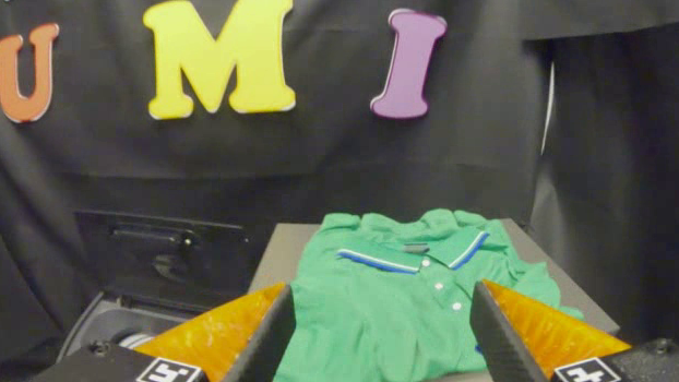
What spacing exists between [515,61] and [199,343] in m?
0.854

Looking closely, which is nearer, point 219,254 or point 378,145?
point 219,254

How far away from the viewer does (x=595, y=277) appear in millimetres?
606

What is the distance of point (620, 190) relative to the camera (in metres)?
0.532

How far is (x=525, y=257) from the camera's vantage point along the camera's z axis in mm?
428

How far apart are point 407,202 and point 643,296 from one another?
634 mm

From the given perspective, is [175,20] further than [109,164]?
No

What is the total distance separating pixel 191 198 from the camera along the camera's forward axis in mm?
852

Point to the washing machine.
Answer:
[116,326]

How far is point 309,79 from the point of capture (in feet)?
2.468

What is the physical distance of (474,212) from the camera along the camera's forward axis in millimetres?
863

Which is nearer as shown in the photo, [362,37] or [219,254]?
[219,254]

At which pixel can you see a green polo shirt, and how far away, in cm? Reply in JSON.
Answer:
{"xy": [394, 305], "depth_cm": 30.5}

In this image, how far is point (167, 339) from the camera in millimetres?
95

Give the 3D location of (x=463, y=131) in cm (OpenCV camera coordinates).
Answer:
(29.9, -16.3, 80.4)

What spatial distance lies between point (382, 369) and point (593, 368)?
206 mm

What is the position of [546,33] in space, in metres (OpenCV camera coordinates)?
(0.454, -0.396, 0.606)

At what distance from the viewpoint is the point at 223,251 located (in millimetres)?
541

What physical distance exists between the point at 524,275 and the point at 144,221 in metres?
0.558
